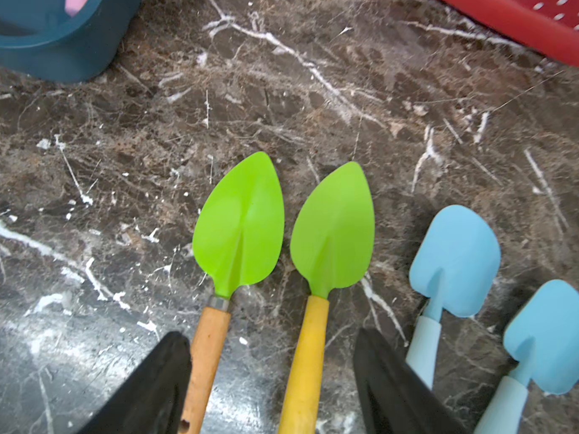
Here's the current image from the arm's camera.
### If this photo were mirrored top-to-bottom, would the blue shovel at x=457, y=261 appear on the right or left of the green shovel at x=241, y=220?
right

### If the image were rotated 90 degrees clockwise, would the green shovel at x=241, y=220 be above or below the blue shovel at x=457, y=261?
above

